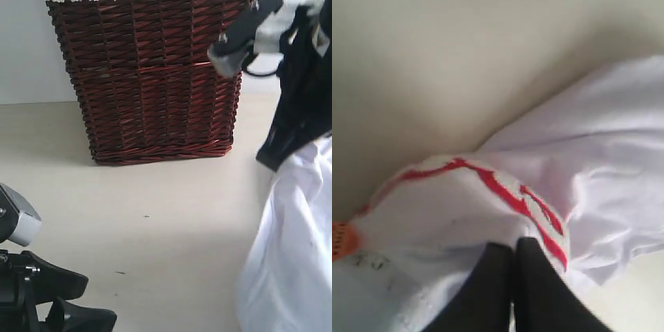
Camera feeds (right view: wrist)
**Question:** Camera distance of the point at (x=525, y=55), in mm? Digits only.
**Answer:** 348

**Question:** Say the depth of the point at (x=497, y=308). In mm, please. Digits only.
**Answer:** 80

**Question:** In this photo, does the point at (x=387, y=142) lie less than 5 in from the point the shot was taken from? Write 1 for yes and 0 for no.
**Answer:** 0

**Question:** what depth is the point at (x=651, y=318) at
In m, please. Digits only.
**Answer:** 0.430

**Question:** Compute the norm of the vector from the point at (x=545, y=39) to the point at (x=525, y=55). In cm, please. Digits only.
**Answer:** 2.5

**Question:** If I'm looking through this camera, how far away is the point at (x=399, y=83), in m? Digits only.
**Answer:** 0.299

